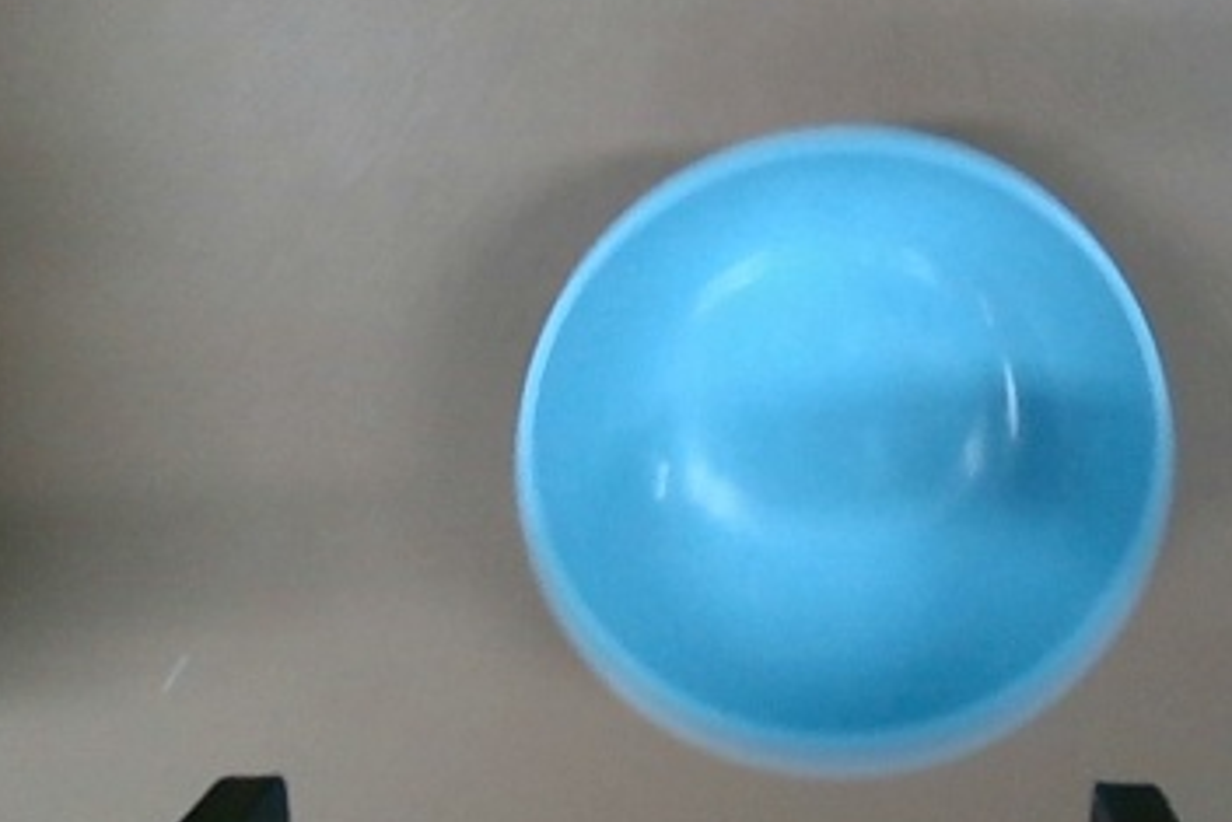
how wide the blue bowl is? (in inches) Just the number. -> 5.3
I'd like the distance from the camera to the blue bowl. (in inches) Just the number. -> 12.2
